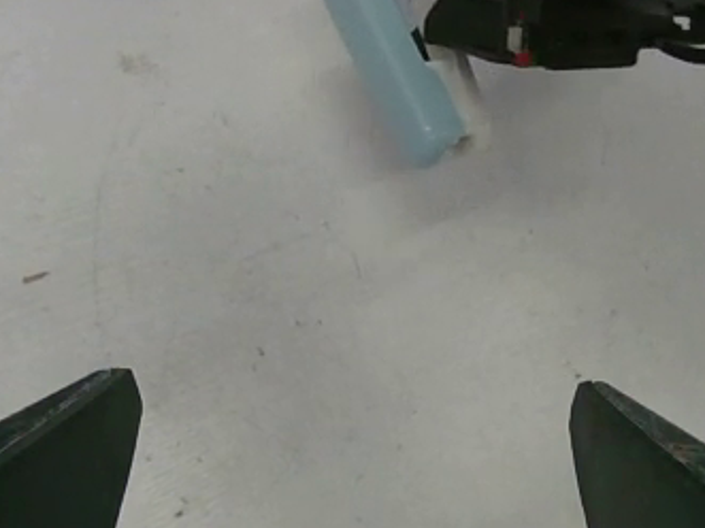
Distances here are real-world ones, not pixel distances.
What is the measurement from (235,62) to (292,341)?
0.162m

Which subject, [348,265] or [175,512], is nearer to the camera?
[175,512]

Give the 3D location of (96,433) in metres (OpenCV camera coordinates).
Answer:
(-0.040, 0.027, 0.131)

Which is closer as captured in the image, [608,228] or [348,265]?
[348,265]

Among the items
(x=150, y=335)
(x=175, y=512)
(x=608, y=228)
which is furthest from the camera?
(x=608, y=228)

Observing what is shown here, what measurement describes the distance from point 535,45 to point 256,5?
0.746 feet

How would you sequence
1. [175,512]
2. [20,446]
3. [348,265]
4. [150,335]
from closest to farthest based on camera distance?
[20,446] → [175,512] → [150,335] → [348,265]

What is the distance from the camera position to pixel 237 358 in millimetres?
410

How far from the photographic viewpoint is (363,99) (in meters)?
0.478

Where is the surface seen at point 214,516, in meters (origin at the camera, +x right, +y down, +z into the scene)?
(-0.063, 0.116, 0.381)

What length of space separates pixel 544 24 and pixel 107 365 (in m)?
0.246

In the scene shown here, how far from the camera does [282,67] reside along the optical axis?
47.4cm

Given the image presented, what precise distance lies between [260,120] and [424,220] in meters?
0.104

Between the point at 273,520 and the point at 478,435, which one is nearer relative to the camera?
the point at 273,520

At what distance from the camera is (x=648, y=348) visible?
0.457m

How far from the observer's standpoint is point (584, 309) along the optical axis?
45.8 cm

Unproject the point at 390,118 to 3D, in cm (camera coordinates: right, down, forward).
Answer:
(1.7, -6.5, 38.1)

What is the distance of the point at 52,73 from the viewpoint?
1.459 feet

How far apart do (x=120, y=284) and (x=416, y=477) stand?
0.566 ft

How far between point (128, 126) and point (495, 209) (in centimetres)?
20.2

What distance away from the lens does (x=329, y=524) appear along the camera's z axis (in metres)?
0.389

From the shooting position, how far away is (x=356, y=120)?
1.549ft

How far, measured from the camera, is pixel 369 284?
0.438m
